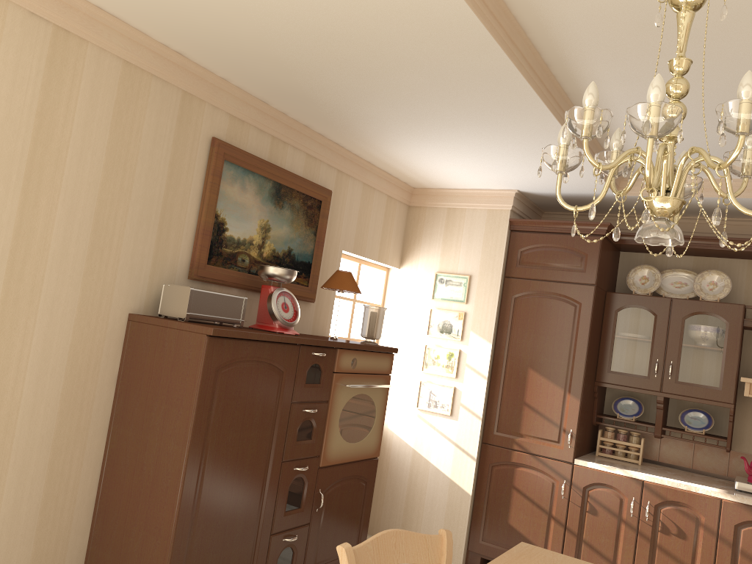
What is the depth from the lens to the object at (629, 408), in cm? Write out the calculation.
Edge pixels: (612, 408), (643, 408)
True size parallel to the image plane ≈ 20.9 cm
Size in the image = 643 - 612 = 31 px
Focal length ≈ 650 px
Depth = focal length · true size / size in the image = 650 · 20.9 / 31 = 438.2 cm
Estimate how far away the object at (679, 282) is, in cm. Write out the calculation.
Edge pixels: (657, 289), (693, 289)
True size parallel to the image plane ≈ 24.1 cm
Size in the image = 693 - 657 = 36 px
Depth = focal length · true size / size in the image = 650 · 24.1 / 36 = 435.1 cm
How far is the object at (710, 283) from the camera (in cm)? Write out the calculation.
Edge pixels: (693, 285), (731, 285)
True size parallel to the image plane ≈ 24.1 cm
Size in the image = 731 - 693 = 38 px
Depth = focal length · true size / size in the image = 650 · 24.1 / 38 = 412.2 cm
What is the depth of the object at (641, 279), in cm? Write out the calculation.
Edge pixels: (626, 279), (660, 279)
True size parallel to the image plane ≈ 22.8 cm
Size in the image = 660 - 626 = 34 px
Depth = focal length · true size / size in the image = 650 · 22.8 / 34 = 435.9 cm
